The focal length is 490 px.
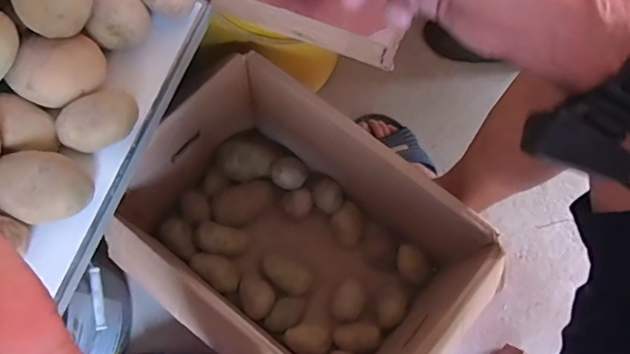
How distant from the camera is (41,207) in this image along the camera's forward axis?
378mm

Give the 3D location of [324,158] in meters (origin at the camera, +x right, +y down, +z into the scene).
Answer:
(0.014, -0.026, 0.742)

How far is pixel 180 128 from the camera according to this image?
621mm

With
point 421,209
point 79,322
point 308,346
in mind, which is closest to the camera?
point 79,322

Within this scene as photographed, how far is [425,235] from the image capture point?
2.310 feet

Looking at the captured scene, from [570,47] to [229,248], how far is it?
571 millimetres

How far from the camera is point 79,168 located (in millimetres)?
400

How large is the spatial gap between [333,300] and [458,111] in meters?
0.390

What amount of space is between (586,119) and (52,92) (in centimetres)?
39.9

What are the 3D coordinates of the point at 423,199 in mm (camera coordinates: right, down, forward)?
(133, 29, 613)

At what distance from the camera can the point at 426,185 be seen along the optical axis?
59.4cm

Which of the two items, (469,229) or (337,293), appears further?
(337,293)

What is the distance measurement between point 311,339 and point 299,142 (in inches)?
11.92

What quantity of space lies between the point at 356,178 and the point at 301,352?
28.0 centimetres

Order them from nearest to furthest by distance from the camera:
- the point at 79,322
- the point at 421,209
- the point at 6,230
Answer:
the point at 6,230 < the point at 79,322 < the point at 421,209

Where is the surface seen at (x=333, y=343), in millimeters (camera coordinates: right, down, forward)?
(28, 253, 733)

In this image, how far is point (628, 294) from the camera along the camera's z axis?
0.416 metres

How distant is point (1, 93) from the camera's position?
402mm

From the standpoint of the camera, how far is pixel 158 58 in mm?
451

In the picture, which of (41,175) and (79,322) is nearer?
(41,175)

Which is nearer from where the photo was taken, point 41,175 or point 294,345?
point 41,175

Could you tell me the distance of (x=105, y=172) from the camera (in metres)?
0.413

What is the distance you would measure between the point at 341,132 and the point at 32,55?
351mm
